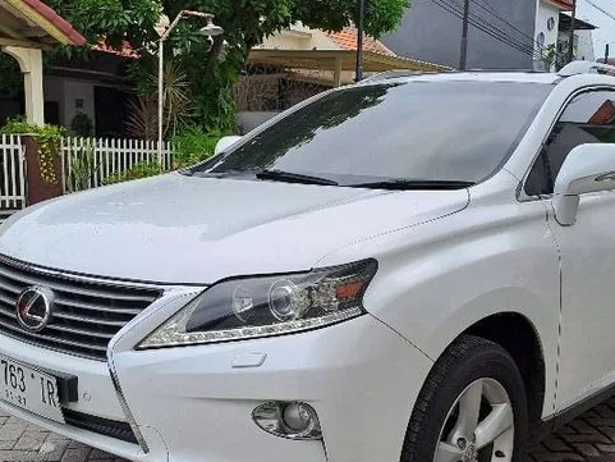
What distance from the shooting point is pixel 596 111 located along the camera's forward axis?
376 cm

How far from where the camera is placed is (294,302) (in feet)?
7.78

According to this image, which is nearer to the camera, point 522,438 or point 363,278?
point 363,278

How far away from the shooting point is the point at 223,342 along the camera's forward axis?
2.38 metres

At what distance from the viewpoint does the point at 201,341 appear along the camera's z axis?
2.40 m

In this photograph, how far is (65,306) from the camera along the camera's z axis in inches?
106

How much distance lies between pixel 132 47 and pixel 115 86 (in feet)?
13.7

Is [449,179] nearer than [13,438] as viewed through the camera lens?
Yes

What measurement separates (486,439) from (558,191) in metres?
0.96

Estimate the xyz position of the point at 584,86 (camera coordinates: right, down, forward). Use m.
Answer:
(1.22, -0.64, 3.74)

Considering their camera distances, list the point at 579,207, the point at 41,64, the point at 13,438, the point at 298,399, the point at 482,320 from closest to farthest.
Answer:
the point at 298,399
the point at 482,320
the point at 579,207
the point at 13,438
the point at 41,64

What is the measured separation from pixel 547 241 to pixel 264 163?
52.0 inches

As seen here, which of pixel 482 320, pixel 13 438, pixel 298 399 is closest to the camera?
pixel 298 399

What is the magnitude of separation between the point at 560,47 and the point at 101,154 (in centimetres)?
2541

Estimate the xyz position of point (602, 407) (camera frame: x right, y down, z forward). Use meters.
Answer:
(1.65, 0.98, 4.62)

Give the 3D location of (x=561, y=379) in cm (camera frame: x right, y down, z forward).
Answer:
(96, 56, 314)

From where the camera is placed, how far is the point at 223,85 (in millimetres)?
16080

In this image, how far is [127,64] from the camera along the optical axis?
56.5ft

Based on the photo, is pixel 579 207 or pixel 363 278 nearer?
pixel 363 278

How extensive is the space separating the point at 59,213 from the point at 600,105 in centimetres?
236

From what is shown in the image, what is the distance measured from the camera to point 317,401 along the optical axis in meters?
2.28

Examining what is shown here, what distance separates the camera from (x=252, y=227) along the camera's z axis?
268cm

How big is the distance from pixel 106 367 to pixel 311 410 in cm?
64
